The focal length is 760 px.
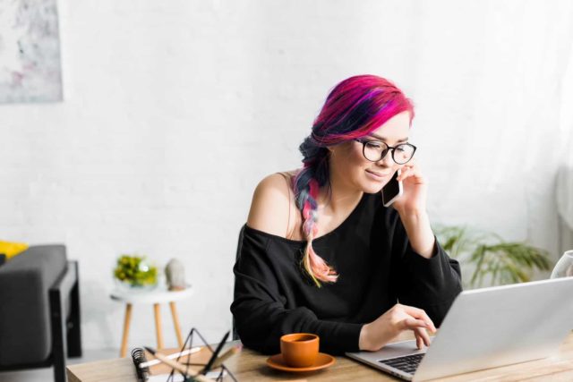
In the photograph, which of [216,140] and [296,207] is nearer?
[296,207]

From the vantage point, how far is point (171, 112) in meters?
3.77

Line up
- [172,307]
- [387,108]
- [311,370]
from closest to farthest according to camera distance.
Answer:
[311,370]
[387,108]
[172,307]

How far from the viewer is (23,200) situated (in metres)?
3.72

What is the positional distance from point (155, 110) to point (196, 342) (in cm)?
117

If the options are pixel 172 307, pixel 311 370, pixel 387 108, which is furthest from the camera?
pixel 172 307

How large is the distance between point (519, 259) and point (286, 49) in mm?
1573

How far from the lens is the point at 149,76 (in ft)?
12.3

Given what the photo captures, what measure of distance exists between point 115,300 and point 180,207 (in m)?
0.56

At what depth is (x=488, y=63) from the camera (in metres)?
3.97

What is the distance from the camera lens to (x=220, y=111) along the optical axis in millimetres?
3797

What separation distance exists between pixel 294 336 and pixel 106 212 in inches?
103

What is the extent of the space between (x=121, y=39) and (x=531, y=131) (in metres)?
2.18

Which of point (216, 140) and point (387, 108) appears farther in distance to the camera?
point (216, 140)

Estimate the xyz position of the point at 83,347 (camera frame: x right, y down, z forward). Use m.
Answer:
(-1.01, 0.78, 3.79)

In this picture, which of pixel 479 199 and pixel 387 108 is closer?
pixel 387 108

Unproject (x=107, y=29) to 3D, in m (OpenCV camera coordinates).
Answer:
(-0.87, -0.79, 3.70)

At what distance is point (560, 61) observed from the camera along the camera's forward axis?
3.95 meters

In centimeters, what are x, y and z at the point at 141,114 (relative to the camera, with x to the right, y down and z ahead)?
(-71, -38, 375)

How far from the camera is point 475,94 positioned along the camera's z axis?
13.1ft

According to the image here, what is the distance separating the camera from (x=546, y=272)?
401 centimetres

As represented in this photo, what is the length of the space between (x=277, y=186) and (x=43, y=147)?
2.29 metres

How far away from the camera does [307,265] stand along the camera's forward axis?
1689mm
